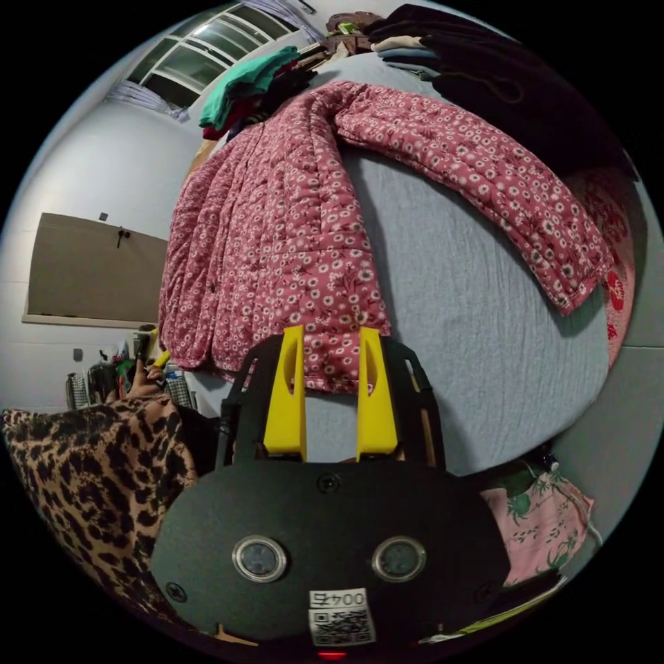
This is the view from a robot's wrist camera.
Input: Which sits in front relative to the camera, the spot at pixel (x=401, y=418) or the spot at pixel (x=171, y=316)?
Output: The spot at pixel (x=401, y=418)
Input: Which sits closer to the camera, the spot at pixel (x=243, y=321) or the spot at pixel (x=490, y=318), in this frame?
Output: The spot at pixel (x=490, y=318)
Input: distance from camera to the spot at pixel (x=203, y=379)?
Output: 13.6in
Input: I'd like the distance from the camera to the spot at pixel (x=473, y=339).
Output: 5.9in
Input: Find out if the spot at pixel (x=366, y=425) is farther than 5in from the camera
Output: Nope
